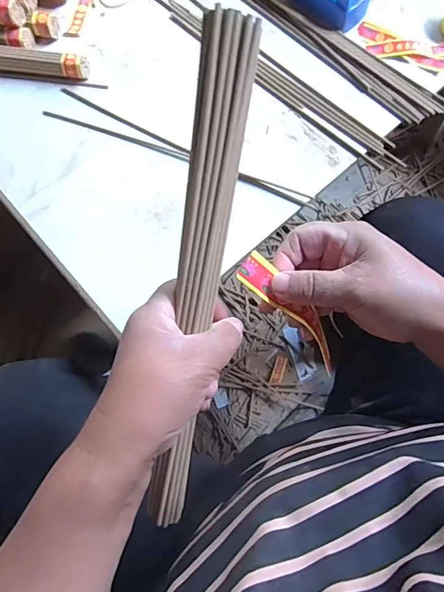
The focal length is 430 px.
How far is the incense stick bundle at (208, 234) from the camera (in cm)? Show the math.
Edge pixels: (235, 11), (159, 525)
True size ≈ 31.4 cm
Size in the image = √((235 - 159)² + (525 - 11)²) = 520 px
Depth = focal length · true size / size in the image = 430 · 31.4 / 520 = 26.0 cm
